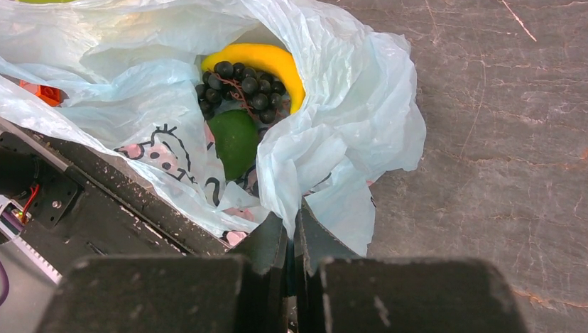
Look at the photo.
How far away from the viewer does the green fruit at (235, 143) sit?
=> 0.336 metres
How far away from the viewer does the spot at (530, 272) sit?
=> 0.280 metres
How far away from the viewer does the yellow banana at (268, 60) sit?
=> 0.366 metres
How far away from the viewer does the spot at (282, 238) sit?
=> 0.092 metres
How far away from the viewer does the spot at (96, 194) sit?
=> 0.419 metres
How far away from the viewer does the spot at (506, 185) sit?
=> 0.303 metres
